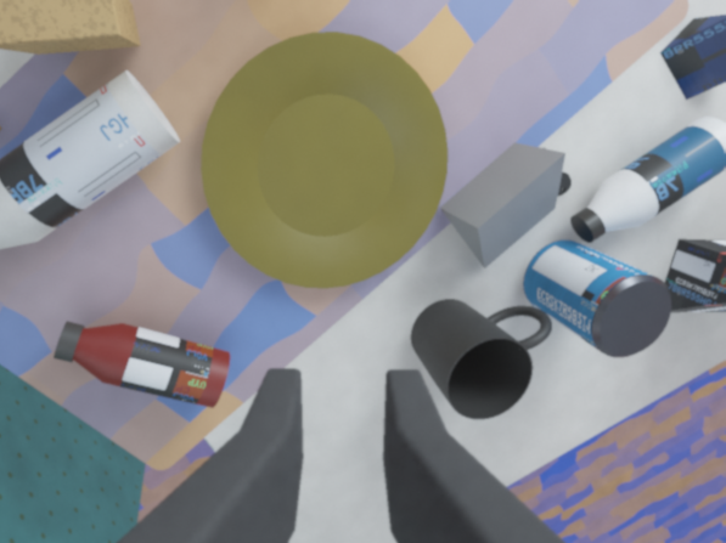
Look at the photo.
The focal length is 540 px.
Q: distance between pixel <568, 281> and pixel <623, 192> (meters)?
~0.093 m.
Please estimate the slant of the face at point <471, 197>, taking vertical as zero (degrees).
~0 degrees.
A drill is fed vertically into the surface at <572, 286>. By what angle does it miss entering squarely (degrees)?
~90 degrees.
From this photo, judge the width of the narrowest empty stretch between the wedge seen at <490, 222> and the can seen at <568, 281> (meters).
~0.023 m.
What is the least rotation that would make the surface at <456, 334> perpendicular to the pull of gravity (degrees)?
~88 degrees.
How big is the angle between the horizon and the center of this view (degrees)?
~65 degrees.
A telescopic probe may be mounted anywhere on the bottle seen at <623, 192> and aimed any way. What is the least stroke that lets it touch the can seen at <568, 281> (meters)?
~0.004 m.
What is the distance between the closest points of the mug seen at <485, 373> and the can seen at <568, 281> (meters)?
~0.008 m.
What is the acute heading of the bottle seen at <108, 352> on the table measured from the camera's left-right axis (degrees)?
~25 degrees.
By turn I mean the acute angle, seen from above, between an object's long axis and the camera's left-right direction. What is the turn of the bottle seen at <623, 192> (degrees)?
~30 degrees.
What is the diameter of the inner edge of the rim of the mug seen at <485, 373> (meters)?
~0.075 m.
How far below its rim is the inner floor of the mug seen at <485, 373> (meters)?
~0.090 m.
